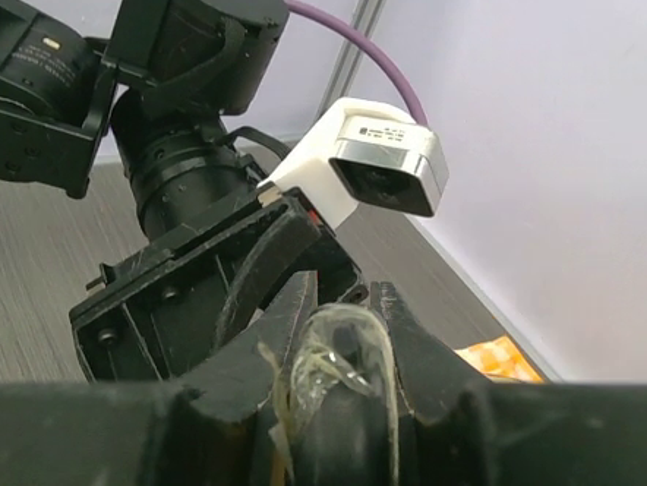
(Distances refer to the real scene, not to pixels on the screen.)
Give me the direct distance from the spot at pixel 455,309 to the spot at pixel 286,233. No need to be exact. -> 63 centimeters.
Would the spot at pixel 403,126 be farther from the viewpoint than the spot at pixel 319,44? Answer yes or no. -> No.
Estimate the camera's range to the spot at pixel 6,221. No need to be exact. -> 66 centimeters.
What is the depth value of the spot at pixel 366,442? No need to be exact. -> 7 centimeters.
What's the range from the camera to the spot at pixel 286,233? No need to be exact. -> 21 centimeters.
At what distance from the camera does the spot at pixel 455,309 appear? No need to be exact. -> 80 centimeters.
